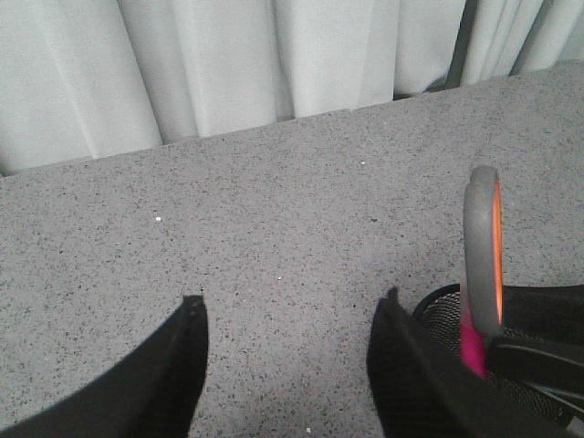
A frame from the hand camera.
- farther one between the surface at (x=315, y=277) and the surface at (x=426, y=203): the surface at (x=426, y=203)
